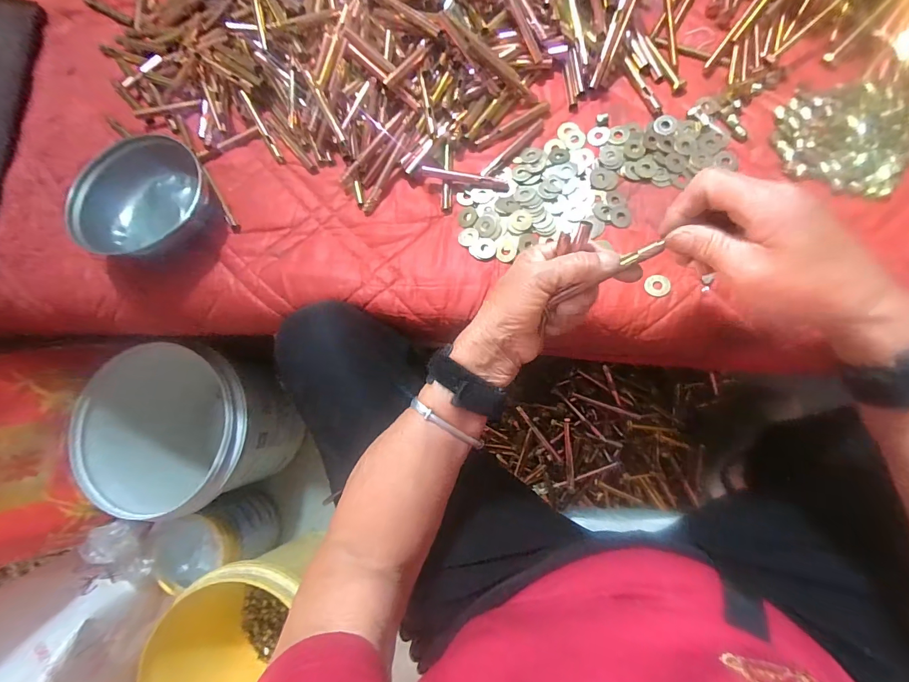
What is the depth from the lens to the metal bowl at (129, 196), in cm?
41.2
